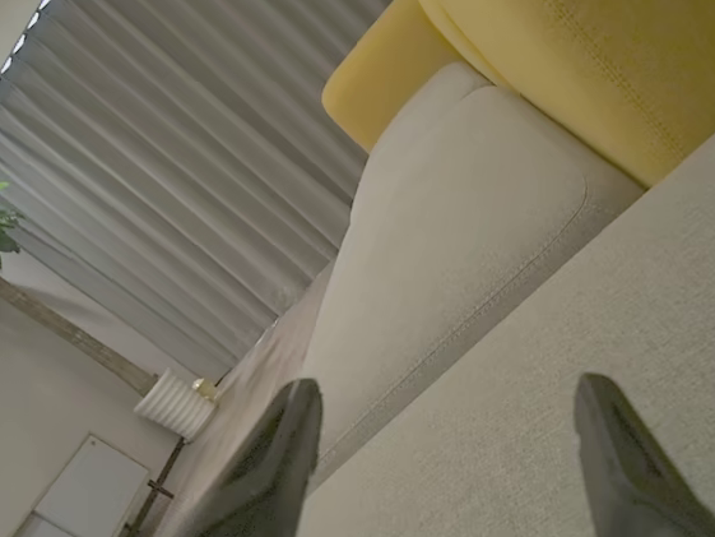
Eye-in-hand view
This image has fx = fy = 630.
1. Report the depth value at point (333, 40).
12.4 ft
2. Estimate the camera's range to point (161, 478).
11.7 ft
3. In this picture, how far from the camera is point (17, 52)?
13.0 ft
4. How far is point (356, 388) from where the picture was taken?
2.4 ft
